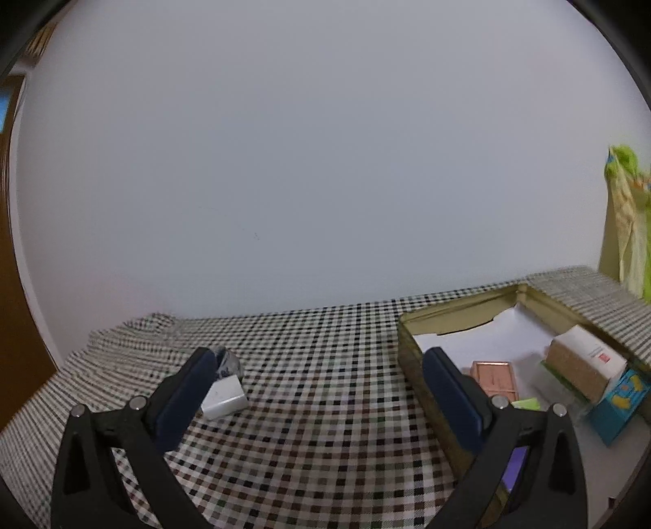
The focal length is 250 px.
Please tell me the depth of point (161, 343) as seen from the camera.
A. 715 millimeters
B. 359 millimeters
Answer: B
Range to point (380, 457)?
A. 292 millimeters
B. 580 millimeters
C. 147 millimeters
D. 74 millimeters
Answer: C
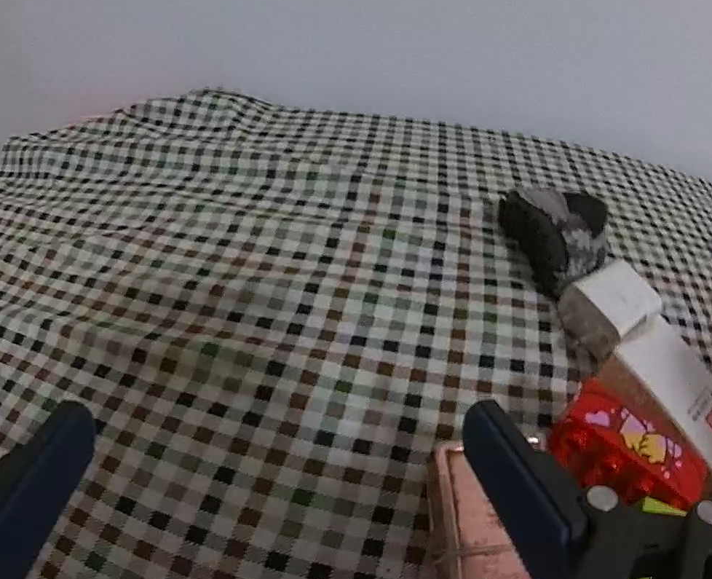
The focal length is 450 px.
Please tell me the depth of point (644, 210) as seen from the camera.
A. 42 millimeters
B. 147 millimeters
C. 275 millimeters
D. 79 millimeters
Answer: C
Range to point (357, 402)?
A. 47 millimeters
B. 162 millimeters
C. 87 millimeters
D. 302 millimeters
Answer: B
